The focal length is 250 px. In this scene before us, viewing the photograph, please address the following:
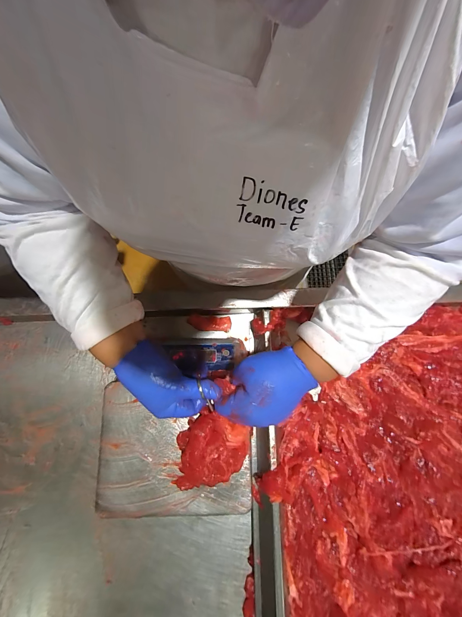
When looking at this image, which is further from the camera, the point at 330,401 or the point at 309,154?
the point at 330,401

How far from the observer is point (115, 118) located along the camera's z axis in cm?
16.3

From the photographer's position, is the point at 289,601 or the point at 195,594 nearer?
the point at 289,601

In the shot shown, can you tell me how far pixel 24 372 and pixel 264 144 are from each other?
602 millimetres

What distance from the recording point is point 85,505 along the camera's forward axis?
46.0 centimetres

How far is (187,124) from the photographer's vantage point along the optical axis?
0.495 feet

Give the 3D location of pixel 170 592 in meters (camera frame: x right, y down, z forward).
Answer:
(-0.109, 0.515, 0.449)

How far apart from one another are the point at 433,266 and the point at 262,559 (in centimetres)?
52.3

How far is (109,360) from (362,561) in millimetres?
525

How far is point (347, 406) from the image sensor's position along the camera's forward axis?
48.6 centimetres

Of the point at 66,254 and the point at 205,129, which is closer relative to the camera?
the point at 205,129

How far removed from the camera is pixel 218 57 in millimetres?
128

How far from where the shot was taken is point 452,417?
1.473ft

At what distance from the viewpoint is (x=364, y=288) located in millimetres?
266

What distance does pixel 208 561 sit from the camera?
453 mm

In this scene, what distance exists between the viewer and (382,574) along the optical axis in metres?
0.406

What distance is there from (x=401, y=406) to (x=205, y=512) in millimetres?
384

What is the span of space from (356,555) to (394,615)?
0.335 feet

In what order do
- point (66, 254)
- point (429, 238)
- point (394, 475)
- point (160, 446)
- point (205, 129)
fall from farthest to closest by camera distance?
point (394, 475), point (160, 446), point (66, 254), point (429, 238), point (205, 129)

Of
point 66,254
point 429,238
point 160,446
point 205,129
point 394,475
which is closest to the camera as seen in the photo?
point 205,129

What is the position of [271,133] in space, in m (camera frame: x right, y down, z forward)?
(0.025, -0.108, 0.153)

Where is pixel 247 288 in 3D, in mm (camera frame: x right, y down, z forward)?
(34, -40, 500)

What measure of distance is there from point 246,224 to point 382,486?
494 millimetres
